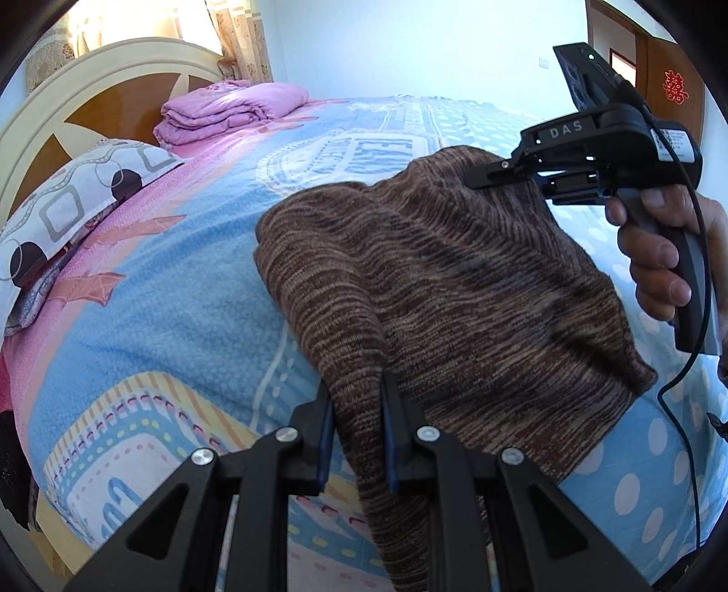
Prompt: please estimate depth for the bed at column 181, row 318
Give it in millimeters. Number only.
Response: 175

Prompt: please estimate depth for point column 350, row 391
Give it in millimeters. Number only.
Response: 103

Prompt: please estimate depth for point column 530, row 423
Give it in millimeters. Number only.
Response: 118

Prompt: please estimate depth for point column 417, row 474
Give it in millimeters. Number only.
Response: 64

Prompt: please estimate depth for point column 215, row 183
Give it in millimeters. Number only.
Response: 356

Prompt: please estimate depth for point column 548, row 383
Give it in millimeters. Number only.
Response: 126

